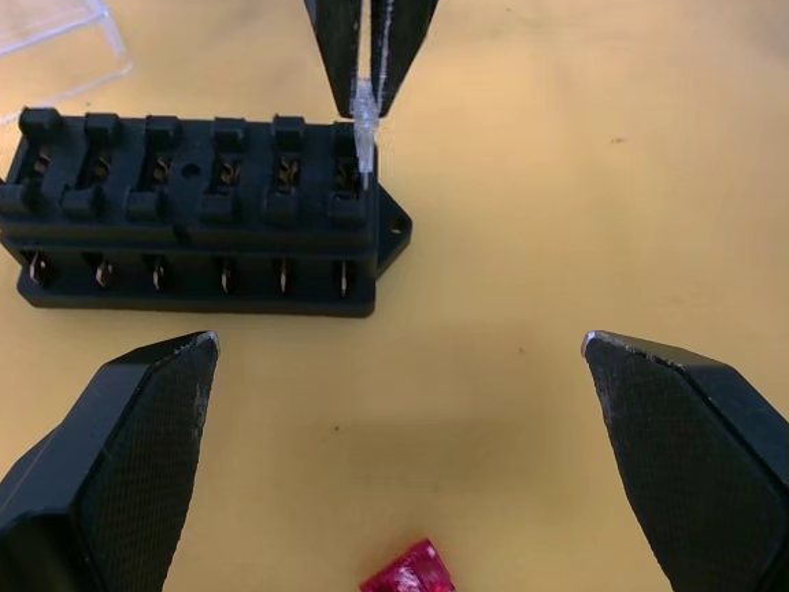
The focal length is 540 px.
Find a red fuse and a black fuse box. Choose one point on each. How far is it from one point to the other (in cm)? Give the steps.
Red fuse: at (415, 588), depth ~ 10.4 cm
Black fuse box: at (154, 213), depth ~ 11.6 cm
Offset in the image plane ~ 9.3 cm
Depth offset = 11.6 - 10.4 = 1.2 cm
Distance = sqrt(offset in the image plane**2 + depth offset**2) = sqrt(9.3**2 + 1.2**2) = 9.4 cm
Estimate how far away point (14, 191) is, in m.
0.114
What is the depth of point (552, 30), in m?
0.190
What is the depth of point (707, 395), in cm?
7.0
